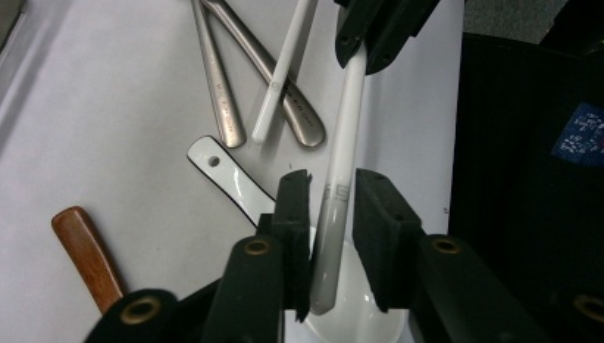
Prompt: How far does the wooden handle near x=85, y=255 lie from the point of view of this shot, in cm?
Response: The wooden handle near x=85, y=255 sits about 15.2 centimetres away.

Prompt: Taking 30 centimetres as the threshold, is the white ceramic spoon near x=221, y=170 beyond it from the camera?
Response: no

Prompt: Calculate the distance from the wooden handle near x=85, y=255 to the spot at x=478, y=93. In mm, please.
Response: They're about 267 millimetres apart.

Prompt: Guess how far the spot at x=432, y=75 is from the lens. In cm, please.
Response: Around 19.1 centimetres.

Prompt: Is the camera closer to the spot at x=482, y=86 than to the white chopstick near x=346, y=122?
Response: no

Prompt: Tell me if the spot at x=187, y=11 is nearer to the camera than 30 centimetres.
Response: yes

